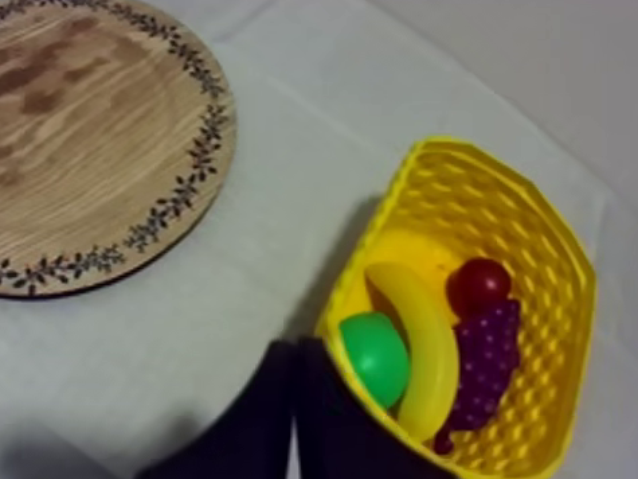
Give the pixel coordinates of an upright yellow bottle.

I can't spot any upright yellow bottle.

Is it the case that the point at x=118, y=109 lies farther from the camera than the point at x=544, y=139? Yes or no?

no

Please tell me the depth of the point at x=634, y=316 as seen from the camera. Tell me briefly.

19.4 in from the camera.

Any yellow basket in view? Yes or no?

yes

